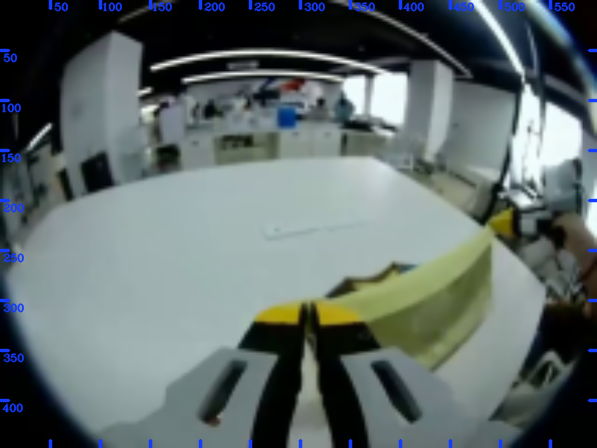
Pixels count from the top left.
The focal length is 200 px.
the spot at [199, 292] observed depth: 30 centimeters
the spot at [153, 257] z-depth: 35 centimeters
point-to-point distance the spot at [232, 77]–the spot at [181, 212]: 646 centimeters
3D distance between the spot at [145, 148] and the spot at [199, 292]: 230 centimeters
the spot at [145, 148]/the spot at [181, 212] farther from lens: the spot at [145, 148]
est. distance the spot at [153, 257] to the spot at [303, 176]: 61 centimeters
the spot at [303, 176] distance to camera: 79 centimeters
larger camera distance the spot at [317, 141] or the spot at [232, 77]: the spot at [232, 77]
